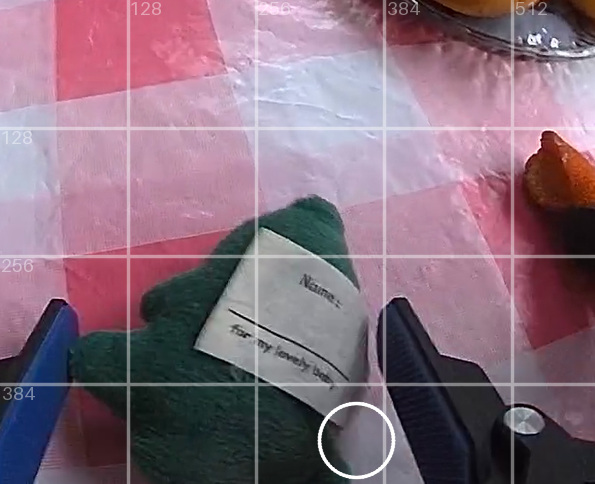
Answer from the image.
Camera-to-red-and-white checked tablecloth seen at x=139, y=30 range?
The depth is 0.171m.

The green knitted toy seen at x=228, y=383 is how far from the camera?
It's about 0.098m away.

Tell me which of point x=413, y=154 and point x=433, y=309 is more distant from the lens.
Point x=413, y=154 is the more distant one.

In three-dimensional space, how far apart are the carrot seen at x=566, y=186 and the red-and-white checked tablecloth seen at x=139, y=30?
It comes to 0.143m.

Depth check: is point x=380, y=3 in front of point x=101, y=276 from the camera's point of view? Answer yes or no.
No

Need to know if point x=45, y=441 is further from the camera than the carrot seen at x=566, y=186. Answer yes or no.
No

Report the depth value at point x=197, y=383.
Point x=197, y=383 sits about 0.098m away.

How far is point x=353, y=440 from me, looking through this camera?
Looks like 0.119m.

